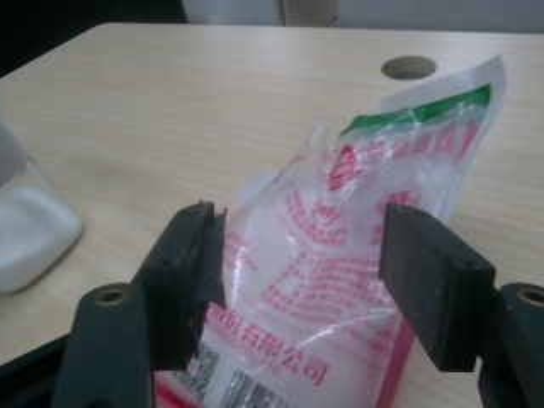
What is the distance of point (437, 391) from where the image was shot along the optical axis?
164mm

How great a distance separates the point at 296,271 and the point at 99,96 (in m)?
0.374

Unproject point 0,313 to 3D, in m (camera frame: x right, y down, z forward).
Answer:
(-0.175, 0.071, 0.233)

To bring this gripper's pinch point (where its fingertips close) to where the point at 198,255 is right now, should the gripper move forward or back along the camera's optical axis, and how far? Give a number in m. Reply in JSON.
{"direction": "back", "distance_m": 0.028}

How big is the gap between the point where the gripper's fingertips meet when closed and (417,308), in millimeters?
43

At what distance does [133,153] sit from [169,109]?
7.1cm

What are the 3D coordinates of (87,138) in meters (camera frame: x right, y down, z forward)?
(-0.186, -0.066, 0.367)

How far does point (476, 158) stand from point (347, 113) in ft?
0.361

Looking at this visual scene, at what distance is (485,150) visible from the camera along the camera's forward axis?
0.263 metres

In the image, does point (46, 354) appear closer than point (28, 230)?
Yes

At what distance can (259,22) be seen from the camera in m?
2.129

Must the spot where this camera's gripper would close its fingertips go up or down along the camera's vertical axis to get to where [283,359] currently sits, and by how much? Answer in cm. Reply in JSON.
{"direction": "down", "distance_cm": 4.9}

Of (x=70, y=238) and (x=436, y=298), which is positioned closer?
(x=436, y=298)

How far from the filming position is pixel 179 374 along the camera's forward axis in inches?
5.89

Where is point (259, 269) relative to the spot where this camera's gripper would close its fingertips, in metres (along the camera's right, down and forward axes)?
(-0.012, 0.022, 0.046)

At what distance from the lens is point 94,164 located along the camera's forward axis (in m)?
0.332

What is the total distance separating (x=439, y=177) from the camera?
167 millimetres

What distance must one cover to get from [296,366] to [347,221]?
77 mm

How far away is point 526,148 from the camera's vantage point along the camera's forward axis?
25.7cm

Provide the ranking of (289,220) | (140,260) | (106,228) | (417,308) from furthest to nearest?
(106,228)
(140,260)
(289,220)
(417,308)

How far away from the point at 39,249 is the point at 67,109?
243mm

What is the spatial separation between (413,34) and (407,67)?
73 millimetres

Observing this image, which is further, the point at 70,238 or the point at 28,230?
the point at 70,238

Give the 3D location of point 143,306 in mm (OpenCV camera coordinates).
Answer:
(-23, 18, 64)

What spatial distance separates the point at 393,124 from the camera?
8.27 inches

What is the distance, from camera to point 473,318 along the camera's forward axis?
71 millimetres

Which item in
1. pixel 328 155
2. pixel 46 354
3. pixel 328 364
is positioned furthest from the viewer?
pixel 328 155
